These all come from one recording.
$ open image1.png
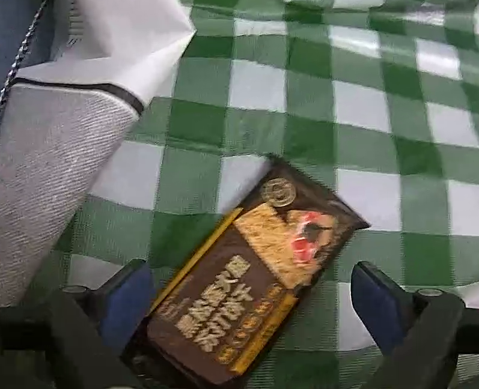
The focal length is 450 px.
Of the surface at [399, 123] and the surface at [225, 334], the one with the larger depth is the surface at [399, 123].
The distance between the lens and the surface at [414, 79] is 26.1 centimetres.
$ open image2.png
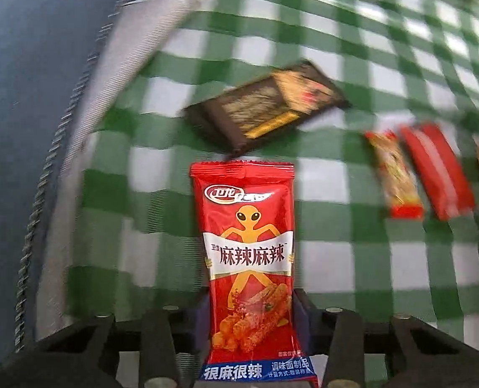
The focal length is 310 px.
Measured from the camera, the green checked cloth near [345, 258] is 18.2 centimetres away.
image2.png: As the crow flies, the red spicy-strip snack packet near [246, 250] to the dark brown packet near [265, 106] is 10.1 centimetres.
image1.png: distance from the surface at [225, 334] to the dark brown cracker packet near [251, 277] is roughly 2.5 centimetres
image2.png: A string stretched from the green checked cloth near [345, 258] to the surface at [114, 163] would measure 15.3 centimetres.
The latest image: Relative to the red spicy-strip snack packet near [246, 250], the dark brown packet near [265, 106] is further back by 5.2 centimetres.
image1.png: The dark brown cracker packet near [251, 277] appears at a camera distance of 17.0 centimetres.
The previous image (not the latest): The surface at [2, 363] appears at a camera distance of 6.4 centimetres.
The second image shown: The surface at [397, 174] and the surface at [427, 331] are 14.3 centimetres apart.
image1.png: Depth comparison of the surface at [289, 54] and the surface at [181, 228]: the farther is the surface at [289, 54].
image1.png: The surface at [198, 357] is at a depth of 15.3 centimetres.
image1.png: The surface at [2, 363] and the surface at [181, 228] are 13.0 centimetres apart.
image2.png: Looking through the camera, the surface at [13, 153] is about 12.3 centimetres away.
